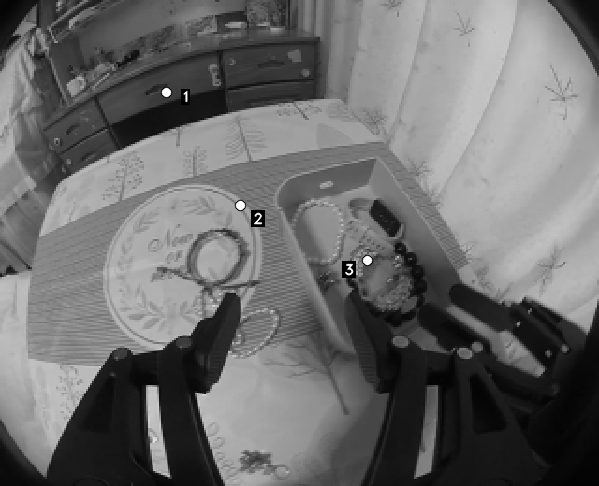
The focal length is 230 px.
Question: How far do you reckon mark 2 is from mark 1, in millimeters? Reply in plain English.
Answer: About 706 mm.

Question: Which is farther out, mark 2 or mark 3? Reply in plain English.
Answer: Mark 2 is farther.

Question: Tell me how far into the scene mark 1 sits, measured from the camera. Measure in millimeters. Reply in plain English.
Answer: Estimated at 610 mm.

